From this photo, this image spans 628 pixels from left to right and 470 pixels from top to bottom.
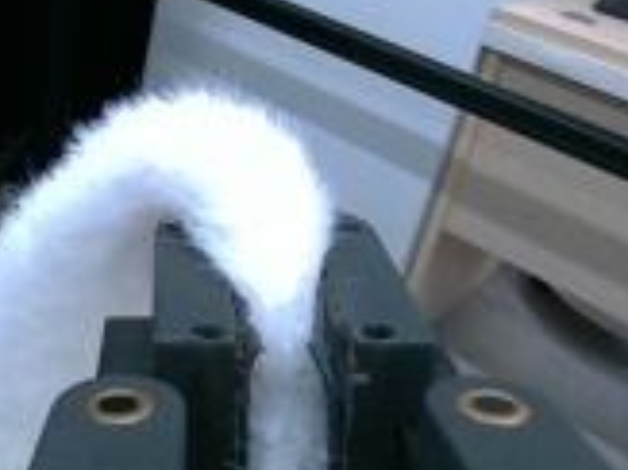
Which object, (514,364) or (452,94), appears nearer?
(452,94)

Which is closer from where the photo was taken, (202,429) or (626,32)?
(202,429)

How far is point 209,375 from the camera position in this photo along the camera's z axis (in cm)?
8.1

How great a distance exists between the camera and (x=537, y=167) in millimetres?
1474

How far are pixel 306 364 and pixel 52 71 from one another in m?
1.586

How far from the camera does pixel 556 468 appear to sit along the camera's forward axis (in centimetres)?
6.5

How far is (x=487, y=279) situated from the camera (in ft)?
6.938

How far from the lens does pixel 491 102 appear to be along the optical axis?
1.110 metres

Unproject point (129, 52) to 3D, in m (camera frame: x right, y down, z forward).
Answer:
(-0.376, -0.371, 1.654)

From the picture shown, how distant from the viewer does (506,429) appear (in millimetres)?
69

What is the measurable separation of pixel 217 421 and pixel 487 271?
2042 mm

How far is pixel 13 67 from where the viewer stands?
74.21 inches

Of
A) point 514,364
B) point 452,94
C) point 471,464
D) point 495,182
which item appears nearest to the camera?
point 471,464

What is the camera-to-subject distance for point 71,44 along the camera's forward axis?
5.083ft

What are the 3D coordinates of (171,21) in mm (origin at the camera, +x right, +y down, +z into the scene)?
(-310, -462, 1775)

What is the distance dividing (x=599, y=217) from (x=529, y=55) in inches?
11.50

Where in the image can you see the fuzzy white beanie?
(183, 194)

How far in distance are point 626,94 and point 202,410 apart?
1.332 m
